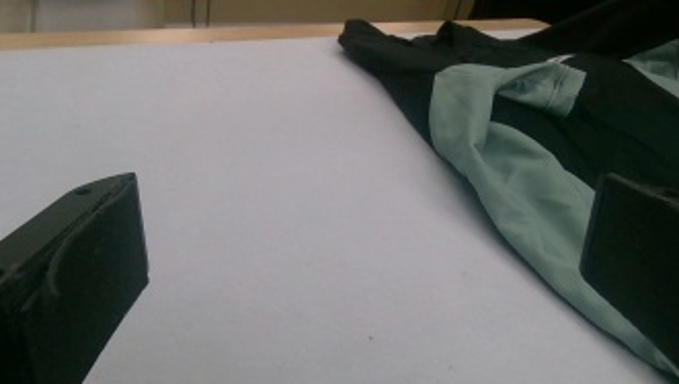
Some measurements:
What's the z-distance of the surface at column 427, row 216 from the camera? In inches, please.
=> 9.4 in
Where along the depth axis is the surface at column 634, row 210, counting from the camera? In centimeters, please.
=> 8.8 cm
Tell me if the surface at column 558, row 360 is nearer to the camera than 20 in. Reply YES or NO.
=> YES
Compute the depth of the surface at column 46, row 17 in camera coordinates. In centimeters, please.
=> 231.6 cm
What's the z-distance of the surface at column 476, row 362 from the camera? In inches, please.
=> 6.8 in
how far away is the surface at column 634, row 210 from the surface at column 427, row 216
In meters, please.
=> 0.152 m
